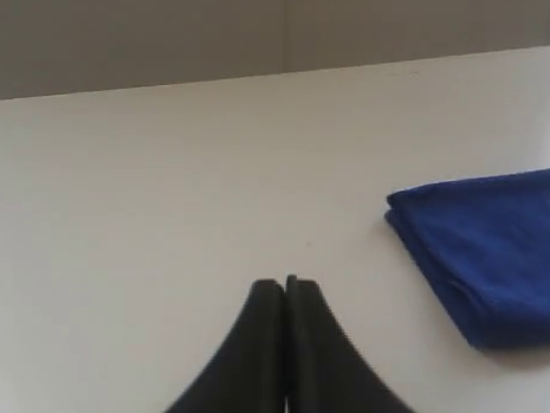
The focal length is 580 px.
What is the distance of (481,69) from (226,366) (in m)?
0.790

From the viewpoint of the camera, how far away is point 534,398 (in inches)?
13.87

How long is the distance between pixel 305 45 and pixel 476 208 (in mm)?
417

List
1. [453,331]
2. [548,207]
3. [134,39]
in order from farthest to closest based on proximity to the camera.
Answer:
[134,39], [548,207], [453,331]

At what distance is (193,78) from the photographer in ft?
2.592

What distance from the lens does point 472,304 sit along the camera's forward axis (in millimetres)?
382

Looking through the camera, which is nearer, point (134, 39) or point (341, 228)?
point (341, 228)

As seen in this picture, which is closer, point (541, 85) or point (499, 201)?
point (499, 201)

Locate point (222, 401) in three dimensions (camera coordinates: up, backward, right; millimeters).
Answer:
(-25, -77, -7)

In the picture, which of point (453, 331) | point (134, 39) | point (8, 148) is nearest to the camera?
point (453, 331)

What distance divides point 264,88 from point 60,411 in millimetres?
495

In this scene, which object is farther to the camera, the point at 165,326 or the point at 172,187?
the point at 172,187

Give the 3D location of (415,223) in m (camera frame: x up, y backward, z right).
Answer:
(-0.013, -0.463, 0.112)

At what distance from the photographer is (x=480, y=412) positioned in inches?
13.58

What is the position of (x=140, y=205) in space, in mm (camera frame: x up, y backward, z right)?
(1, -524, -121)

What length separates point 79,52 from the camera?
73.7 cm

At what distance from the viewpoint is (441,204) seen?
0.483 m

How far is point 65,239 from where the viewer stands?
483mm

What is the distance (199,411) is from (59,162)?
1.841 feet

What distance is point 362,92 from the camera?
2.400 feet

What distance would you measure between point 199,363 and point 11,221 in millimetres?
236

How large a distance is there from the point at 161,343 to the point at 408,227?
0.685ft

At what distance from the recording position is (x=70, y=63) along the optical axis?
74.0cm
